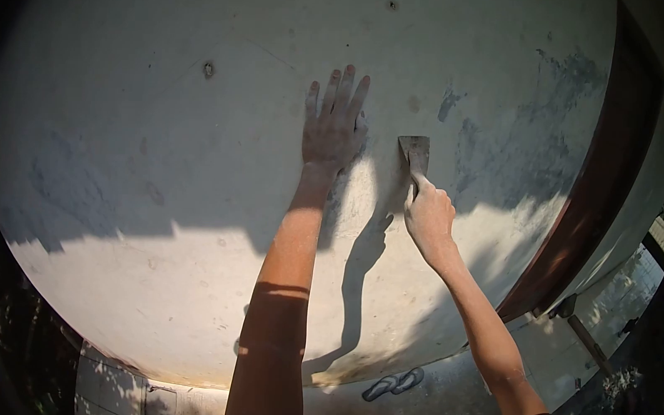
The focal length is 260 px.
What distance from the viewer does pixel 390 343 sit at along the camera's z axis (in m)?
0.974

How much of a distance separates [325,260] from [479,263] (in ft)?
1.586

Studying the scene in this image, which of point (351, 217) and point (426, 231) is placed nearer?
point (426, 231)

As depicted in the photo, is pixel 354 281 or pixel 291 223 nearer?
pixel 291 223

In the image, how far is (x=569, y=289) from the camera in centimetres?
130.3

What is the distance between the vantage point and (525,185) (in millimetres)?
531

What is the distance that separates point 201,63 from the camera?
0.965 feet

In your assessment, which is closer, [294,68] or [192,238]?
[294,68]

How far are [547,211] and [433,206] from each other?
610 mm

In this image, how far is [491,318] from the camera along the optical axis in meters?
0.287

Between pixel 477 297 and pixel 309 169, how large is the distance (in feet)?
1.021

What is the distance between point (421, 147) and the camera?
0.415m

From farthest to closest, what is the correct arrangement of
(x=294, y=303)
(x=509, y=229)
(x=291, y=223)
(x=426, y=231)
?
(x=509, y=229)
(x=426, y=231)
(x=291, y=223)
(x=294, y=303)

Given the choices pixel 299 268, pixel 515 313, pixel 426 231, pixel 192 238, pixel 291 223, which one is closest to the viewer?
pixel 299 268

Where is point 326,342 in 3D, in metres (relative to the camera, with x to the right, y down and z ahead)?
(-0.033, 0.502, 0.863)

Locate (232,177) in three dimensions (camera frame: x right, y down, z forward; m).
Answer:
(-0.172, -0.052, 0.417)

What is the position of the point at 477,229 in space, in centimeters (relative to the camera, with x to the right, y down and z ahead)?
(37.6, 5.6, 58.9)

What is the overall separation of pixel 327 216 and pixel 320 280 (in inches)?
8.04

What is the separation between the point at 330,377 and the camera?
3.949 ft

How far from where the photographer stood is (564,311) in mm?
1403

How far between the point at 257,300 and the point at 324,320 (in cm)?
60.4

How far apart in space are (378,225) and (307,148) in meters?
0.236

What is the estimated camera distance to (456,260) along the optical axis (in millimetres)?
326
